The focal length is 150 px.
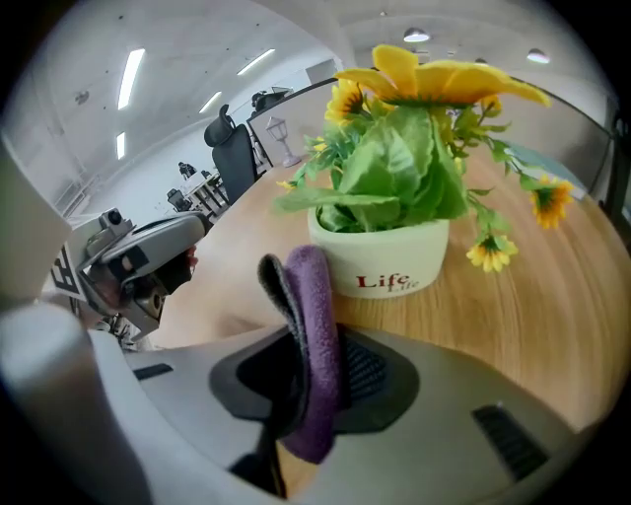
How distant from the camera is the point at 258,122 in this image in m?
0.504

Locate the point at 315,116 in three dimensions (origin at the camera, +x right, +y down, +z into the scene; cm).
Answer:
(-0.1, -49.4, 44.5)

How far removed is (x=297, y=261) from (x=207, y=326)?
0.192m

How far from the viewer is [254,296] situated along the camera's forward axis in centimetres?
18.4

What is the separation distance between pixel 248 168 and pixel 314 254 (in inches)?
30.47

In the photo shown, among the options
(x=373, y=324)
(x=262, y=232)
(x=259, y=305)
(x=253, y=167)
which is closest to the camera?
(x=373, y=324)

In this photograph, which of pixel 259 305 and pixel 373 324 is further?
pixel 259 305

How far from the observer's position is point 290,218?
275mm

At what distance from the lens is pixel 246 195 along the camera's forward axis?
48.0 centimetres

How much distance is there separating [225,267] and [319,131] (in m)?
0.577

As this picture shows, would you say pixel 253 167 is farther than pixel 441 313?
Yes

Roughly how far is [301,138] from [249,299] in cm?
62.9

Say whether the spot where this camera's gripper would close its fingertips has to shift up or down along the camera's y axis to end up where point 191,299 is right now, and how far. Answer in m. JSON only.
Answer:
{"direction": "down", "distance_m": 0.043}

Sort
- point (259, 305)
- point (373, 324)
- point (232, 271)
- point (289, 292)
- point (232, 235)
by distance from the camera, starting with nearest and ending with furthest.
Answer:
point (289, 292) → point (373, 324) → point (259, 305) → point (232, 271) → point (232, 235)

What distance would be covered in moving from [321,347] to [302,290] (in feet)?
0.123

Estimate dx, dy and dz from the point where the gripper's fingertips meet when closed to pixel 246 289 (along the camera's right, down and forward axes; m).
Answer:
(-0.090, 0.005, 0.090)

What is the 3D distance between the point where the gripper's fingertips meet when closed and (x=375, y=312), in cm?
6.5

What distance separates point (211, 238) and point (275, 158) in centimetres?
50.0

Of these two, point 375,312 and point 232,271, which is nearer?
point 375,312

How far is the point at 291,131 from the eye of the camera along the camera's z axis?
513 millimetres

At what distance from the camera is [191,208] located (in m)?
3.870

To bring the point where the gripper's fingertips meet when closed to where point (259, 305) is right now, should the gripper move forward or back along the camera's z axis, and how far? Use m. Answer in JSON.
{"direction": "forward", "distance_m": 0.067}

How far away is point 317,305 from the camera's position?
3.53 inches

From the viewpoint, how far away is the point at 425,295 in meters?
0.116

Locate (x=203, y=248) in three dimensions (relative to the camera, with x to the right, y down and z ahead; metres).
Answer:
(-0.297, -0.003, 0.340)

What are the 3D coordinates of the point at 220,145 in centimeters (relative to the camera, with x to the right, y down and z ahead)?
(-58.2, -63.6, 70.7)

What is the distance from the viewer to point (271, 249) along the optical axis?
234mm
